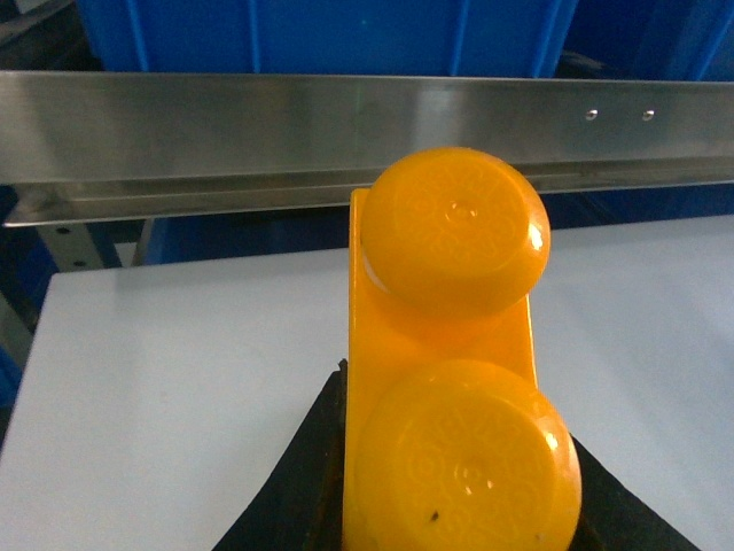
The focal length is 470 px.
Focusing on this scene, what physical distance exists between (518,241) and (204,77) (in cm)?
28.2

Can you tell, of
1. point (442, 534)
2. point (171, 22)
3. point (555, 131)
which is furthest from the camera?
point (555, 131)

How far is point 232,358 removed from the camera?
1.183ft

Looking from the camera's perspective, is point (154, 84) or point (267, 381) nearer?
point (154, 84)

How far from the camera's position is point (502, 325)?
0.230ft

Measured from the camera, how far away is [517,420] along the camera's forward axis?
2.43 inches

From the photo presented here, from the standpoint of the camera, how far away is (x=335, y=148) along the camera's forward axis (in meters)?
0.338

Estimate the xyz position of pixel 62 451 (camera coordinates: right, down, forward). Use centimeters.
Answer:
(-20.5, 11.0, 30.2)

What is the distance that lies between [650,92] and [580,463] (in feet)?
1.361

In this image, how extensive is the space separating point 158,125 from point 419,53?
0.179 m

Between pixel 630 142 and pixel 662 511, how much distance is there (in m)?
0.303

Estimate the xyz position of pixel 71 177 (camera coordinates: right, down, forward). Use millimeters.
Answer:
(-202, -72, 307)

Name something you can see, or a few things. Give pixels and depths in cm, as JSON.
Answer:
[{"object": "yellow block", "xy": [447, 367], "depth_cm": 6.3}]

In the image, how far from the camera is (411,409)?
0.062 metres

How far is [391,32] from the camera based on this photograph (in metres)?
0.302

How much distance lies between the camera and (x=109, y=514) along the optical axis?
11.00 inches

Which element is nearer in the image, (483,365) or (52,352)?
(483,365)

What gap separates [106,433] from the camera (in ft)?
1.025
